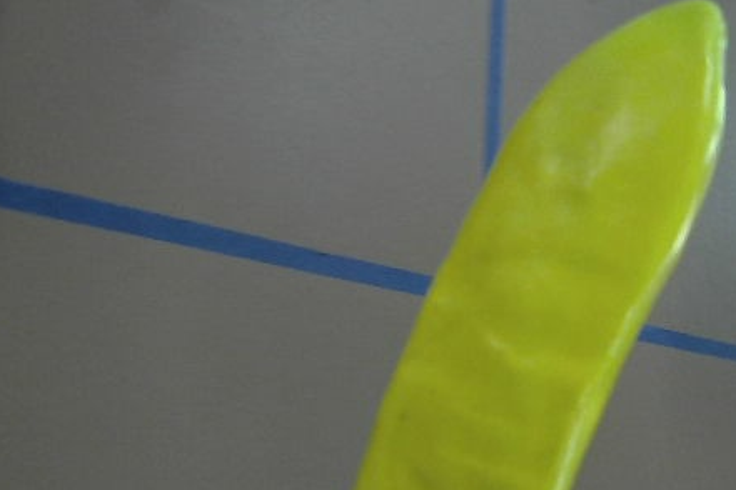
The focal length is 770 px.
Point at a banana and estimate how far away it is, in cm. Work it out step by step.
Location: (554, 270)
Opposite edges: (438, 274), (628, 352)
Size in the image = √((628 − 438)² + (352 − 274)²) = 205 px
Physical size ≈ 3.9 cm
Distance = focal length × physical size ÷ size in the image = 770 × 3.9 ÷ 205 = 14.6 cm
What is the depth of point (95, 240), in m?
0.277
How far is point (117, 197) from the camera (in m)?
0.283
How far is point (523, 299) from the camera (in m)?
0.146
